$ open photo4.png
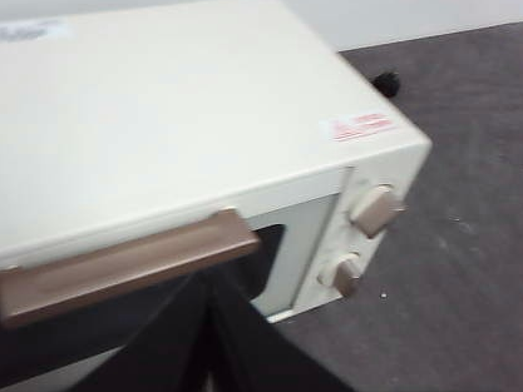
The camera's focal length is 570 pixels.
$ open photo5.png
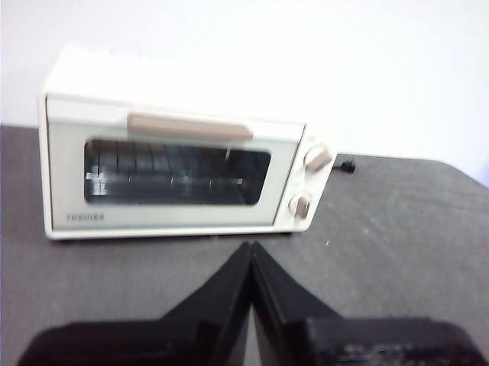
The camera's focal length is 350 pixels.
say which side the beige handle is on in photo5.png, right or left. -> left
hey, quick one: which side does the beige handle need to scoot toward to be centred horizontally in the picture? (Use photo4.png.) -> right
